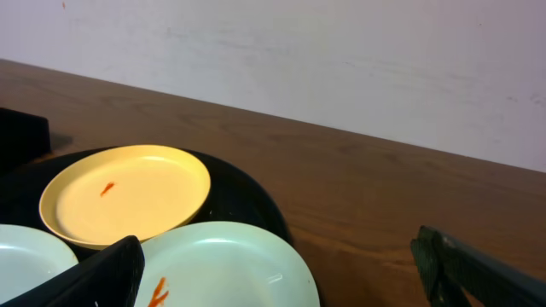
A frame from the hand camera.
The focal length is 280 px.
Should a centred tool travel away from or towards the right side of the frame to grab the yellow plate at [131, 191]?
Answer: Away from.
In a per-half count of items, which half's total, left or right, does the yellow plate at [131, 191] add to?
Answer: Left.
